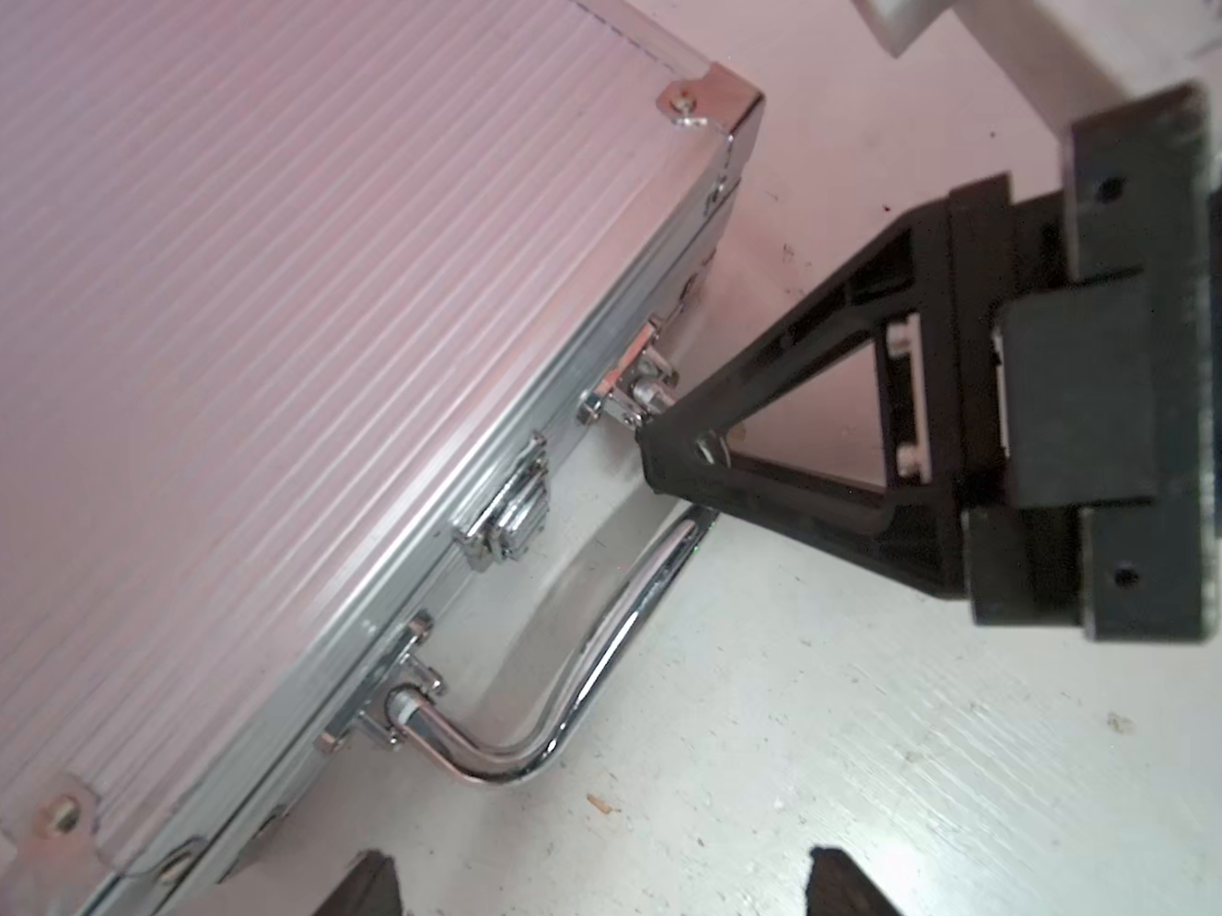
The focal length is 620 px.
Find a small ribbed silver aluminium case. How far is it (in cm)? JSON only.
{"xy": [170, 289], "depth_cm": 12.2}
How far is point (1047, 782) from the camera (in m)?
0.173
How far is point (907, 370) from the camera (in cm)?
12.7
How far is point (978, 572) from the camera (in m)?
0.106
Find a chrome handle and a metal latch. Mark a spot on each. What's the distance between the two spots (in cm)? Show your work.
Chrome handle: pixel (495, 765), depth ~ 15.4 cm
Metal latch: pixel (502, 531), depth ~ 13.8 cm
Difference across the image ~ 5.4 cm
Depth difference = 15.4 - 13.8 = 1.6 cm
Distance = sqrt(difference across the image**2 + depth difference**2) = sqrt(5.4**2 + 1.6**2) = 5.6 cm
